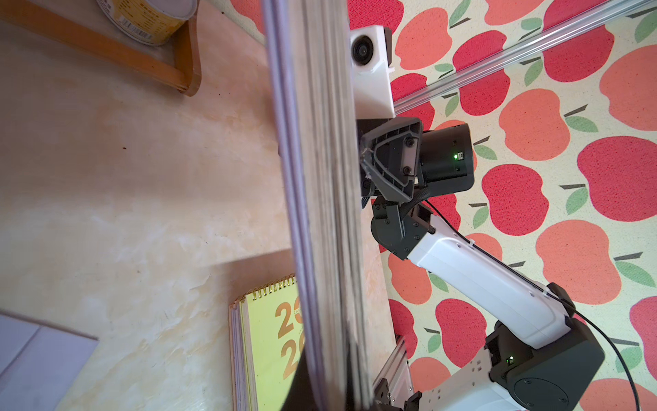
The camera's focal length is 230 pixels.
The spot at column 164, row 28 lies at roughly 10 inches from the camera.
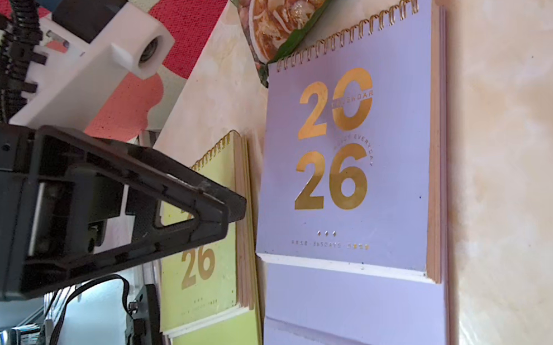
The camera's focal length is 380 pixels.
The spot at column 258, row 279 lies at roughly 12 inches from the camera.
